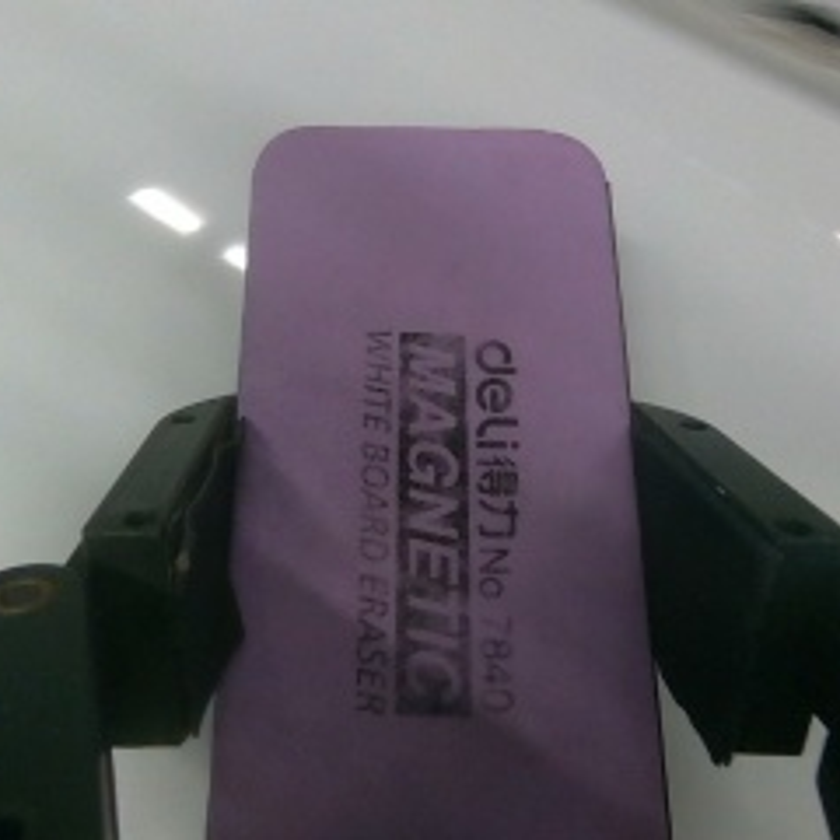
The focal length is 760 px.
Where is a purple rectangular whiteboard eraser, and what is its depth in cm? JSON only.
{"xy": [439, 708], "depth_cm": 7.9}
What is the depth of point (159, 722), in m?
0.073
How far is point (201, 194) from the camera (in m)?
0.138
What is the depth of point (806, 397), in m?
0.128
